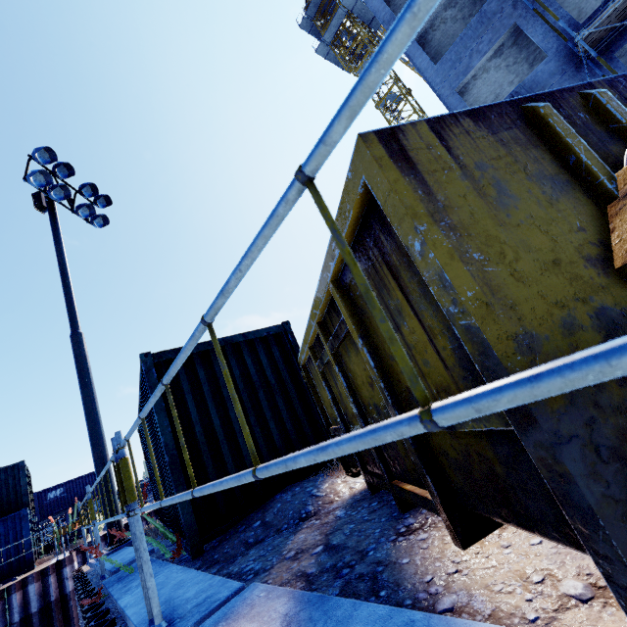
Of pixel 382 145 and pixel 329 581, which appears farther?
pixel 329 581

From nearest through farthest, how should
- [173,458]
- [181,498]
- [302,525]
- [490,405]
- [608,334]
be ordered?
[490,405]
[608,334]
[181,498]
[302,525]
[173,458]

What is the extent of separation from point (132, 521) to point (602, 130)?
3795 millimetres

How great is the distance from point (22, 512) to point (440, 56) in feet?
105

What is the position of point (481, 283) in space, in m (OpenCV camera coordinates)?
(0.51, -0.09, 0.96)

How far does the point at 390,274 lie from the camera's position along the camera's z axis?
1.40m

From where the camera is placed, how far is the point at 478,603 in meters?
1.22

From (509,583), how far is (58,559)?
18.7 m

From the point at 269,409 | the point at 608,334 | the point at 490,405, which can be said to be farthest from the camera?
the point at 269,409

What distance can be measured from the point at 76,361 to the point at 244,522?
7.58m

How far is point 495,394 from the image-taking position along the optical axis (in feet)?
1.31

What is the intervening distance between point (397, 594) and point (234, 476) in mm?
1129

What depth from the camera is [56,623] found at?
11961 millimetres

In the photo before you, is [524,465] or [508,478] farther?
[508,478]

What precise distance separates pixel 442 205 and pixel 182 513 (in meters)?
4.37

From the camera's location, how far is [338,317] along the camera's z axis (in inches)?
90.9

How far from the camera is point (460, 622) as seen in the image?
112cm

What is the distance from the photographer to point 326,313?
2559 millimetres

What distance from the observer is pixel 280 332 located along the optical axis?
18.5ft

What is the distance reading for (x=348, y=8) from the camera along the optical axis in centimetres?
3089

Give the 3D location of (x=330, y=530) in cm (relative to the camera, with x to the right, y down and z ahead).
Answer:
(14, 179, 259)

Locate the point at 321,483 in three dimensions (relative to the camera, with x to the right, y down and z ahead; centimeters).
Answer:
(10, 212, 391)

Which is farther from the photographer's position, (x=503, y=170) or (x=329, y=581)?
(x=329, y=581)
